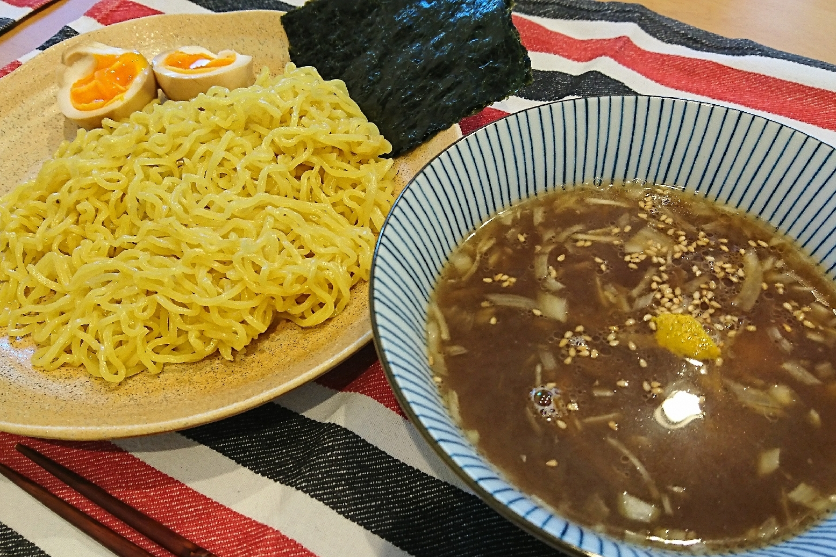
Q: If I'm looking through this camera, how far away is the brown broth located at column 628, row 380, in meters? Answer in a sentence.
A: The brown broth located at column 628, row 380 appears at a camera distance of 0.219 meters.
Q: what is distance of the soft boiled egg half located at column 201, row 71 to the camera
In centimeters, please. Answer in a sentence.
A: Looking through the camera, the soft boiled egg half located at column 201, row 71 is about 36.1 centimeters away.
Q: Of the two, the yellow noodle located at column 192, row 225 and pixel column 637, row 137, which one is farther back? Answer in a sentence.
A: Of the yellow noodle located at column 192, row 225 and pixel column 637, row 137, the more remote from the camera is the yellow noodle located at column 192, row 225.
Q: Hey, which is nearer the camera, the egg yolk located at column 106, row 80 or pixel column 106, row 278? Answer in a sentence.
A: For the egg yolk located at column 106, row 80 versus pixel column 106, row 278, closer to the camera is pixel column 106, row 278.
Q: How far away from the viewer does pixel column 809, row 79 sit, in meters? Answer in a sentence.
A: The range from the camera to pixel column 809, row 79 is 0.366 meters.
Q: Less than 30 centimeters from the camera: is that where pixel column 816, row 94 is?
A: no
